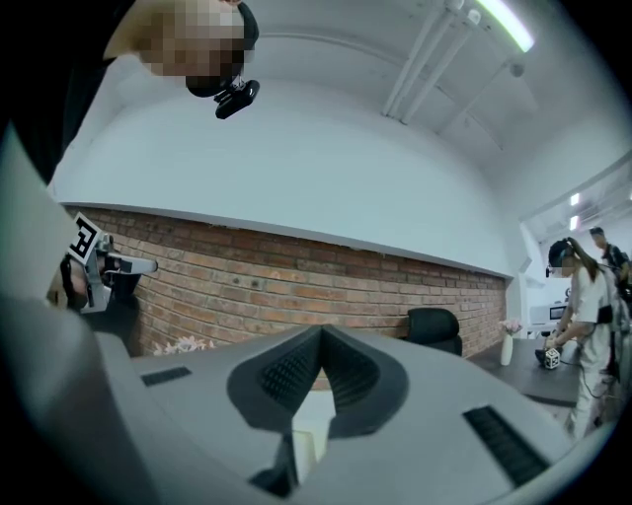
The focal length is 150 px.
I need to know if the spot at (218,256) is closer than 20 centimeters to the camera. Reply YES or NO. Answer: NO
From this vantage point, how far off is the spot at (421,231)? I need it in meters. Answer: 0.713
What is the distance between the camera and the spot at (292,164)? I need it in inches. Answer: 26.0
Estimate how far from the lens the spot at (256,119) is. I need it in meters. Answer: 0.720
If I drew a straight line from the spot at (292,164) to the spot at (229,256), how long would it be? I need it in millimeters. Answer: 533
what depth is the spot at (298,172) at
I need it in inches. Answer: 25.7
